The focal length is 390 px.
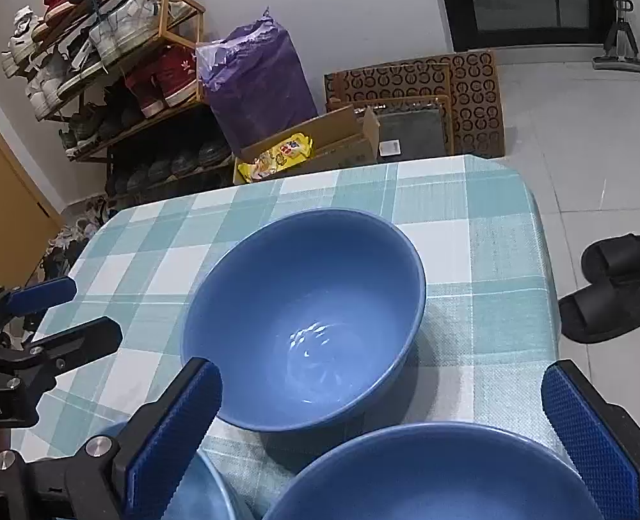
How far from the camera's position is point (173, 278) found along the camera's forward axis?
1.501 feet

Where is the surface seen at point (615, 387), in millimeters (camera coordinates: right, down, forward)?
(532, 243, 544)

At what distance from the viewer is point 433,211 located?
0.374m

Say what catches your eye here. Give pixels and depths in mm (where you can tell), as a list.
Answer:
- purple bag (258, 81): 864 mm
- open cardboard box (319, 145)
- loaded shoe rack (107, 55): 845 mm

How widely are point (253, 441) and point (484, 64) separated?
1034 millimetres

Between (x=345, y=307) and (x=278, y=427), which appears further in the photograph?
(x=345, y=307)

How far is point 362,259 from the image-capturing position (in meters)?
0.292

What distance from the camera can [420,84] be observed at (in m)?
0.970

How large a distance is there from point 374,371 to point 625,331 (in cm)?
64.6

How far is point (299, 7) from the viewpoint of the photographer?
930 millimetres

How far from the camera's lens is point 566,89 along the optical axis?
1.192 metres

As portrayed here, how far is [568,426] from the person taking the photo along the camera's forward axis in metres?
0.081

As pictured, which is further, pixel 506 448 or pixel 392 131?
pixel 392 131

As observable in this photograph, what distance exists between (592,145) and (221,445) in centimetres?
123.9

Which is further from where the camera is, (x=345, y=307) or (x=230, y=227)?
(x=230, y=227)

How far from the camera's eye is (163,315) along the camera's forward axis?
41.9 cm

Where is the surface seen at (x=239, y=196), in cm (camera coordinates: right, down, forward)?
(-11.0, -8.5, 52.2)

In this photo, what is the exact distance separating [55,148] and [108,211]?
617 millimetres
